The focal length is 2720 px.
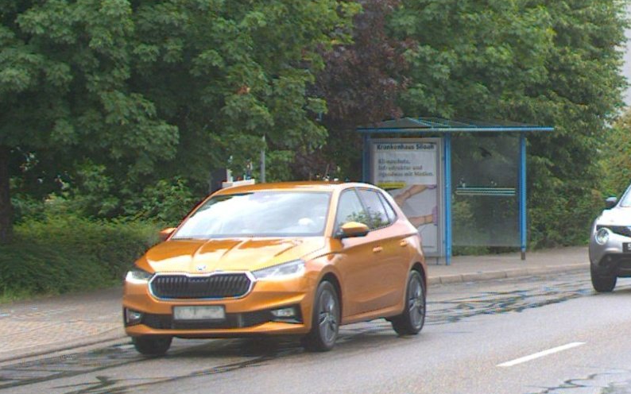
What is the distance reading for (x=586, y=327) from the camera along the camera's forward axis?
85.6 ft

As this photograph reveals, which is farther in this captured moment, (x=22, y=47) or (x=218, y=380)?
(x=22, y=47)

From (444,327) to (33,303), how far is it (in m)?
6.70

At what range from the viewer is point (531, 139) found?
5345 cm

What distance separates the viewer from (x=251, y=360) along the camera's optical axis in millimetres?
21989

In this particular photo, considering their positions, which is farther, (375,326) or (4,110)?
(4,110)

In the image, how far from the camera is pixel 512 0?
157 feet

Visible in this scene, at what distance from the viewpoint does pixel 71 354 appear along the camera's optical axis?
76.9ft

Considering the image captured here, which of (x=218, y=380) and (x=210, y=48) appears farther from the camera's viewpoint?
(x=210, y=48)

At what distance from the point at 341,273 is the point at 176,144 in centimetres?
948

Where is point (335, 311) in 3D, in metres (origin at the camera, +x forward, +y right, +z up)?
(22.86, 0.17, -0.95)

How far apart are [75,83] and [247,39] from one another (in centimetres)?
249

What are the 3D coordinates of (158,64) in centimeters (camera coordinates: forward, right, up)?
(3277, -188, 157)

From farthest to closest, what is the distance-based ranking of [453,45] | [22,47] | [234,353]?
1. [453,45]
2. [22,47]
3. [234,353]

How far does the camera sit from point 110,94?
32458 mm

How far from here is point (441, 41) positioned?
146ft

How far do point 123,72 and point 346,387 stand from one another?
13.7 metres

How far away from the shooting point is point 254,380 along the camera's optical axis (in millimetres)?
19841

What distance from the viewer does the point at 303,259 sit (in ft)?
75.7

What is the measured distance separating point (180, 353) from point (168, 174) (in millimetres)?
11736

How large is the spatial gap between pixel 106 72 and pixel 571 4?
76.0 ft

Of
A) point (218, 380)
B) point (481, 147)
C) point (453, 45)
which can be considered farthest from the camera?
point (481, 147)

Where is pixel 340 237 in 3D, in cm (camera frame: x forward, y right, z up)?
(2352, 22, -35)
